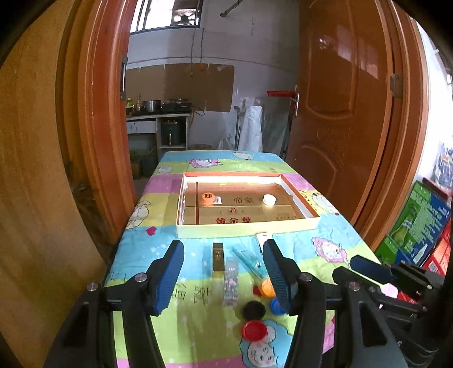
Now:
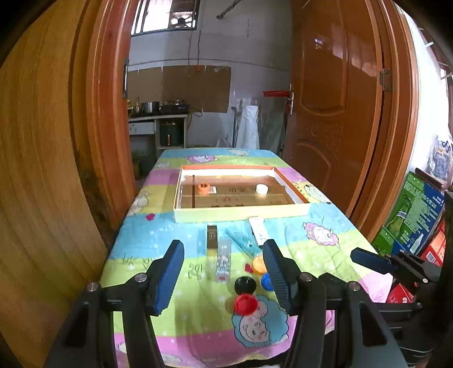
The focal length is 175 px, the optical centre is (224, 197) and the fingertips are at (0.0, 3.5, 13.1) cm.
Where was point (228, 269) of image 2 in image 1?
[236, 294]
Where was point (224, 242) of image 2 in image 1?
[231, 263]
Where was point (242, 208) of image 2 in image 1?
[249, 223]
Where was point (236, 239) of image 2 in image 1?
[243, 259]
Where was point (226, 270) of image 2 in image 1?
[233, 295]
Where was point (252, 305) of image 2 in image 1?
[261, 330]
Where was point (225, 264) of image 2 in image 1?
[233, 289]
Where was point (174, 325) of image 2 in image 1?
[181, 352]
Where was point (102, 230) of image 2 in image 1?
[100, 246]
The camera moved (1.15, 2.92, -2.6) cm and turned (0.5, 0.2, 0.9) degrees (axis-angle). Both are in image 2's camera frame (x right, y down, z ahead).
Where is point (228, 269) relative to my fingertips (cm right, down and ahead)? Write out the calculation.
In image 1: (236, 294)
Lens distortion: too large to triangulate
Depth by eye ≈ 22.9 cm
Right of the camera ≈ 0.6 cm
Down from the camera ≈ 10.0 cm
Offset = (right, down, depth) − fingertips = (0.6, 10.0, 22.9) − (0.0, 3.5, 13.1) = (0.6, 6.5, 9.8) cm
Would the fingertips close on that exact spot? no
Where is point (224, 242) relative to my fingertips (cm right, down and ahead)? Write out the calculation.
In image 1: (231, 263)
Lens distortion: too large to triangulate
Depth by eye ≈ 27.6 cm
Right of the camera = (x − centre x) × depth ÷ focal length = (224 − 224) × 27.6 ÷ 175 = 0.0 cm
Down from the camera = (y − centre y) × depth ÷ focal length = (242 − 197) × 27.6 ÷ 175 = 7.1 cm
Offset = (right, down, depth) − fingertips = (0.0, 7.1, 27.6) − (0.0, 3.5, 13.1) = (0.0, 3.6, 14.5) cm
Would the fingertips close on that exact spot? no
